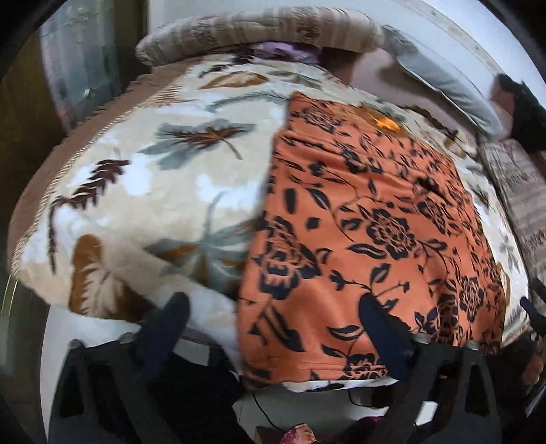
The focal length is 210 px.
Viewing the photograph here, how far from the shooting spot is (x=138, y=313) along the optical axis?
145 mm

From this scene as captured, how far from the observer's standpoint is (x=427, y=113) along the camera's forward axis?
1.635 ft

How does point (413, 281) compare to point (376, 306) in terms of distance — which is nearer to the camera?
point (376, 306)

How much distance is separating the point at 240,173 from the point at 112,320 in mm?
207

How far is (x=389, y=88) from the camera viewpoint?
1.661ft

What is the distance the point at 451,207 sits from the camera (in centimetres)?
25.1

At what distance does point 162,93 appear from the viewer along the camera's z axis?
34.9 centimetres

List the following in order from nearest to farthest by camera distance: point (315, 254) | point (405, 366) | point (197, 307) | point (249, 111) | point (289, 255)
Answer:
point (405, 366)
point (197, 307)
point (289, 255)
point (315, 254)
point (249, 111)

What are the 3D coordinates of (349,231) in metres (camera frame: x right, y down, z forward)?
(0.080, -0.003, 0.206)

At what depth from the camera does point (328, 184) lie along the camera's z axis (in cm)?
23.0

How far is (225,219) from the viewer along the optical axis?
19.7 centimetres

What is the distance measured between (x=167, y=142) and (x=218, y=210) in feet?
0.469

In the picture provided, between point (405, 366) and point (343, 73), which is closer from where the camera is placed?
point (405, 366)

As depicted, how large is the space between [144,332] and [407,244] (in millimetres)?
259

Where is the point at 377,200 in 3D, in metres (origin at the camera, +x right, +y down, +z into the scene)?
(0.136, -0.044, 0.243)

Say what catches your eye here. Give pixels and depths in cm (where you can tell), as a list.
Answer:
- leaf-print blanket (143, 191): 19.8 cm
- dark cloth (522, 113)
- orange floral garment (369, 225): 21.6 cm

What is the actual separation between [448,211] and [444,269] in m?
0.129

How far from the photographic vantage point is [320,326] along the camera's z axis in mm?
153
